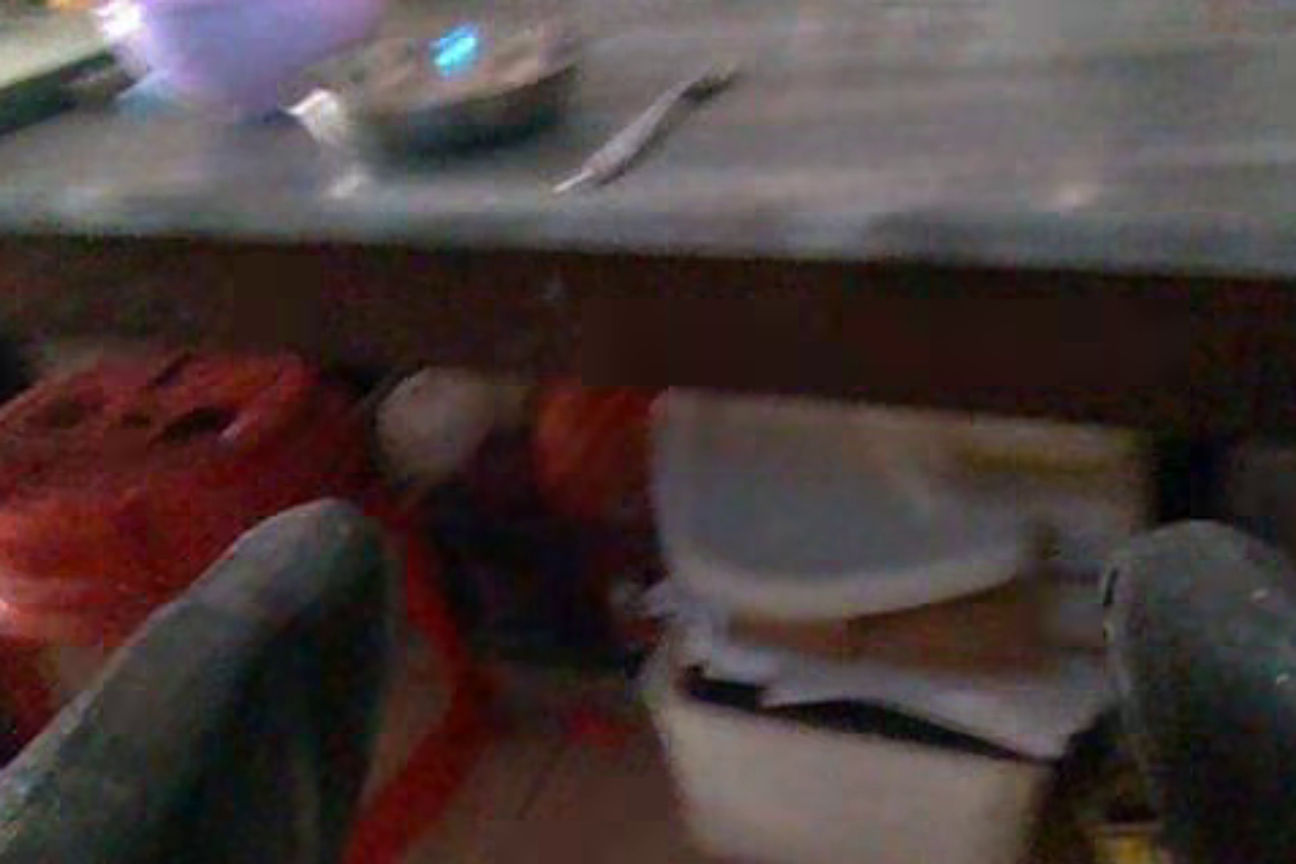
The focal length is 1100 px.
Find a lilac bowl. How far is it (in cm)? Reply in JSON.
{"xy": [183, 33], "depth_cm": 50.1}
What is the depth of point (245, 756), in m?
0.070
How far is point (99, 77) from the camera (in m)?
0.629
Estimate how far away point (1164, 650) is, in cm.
8.8
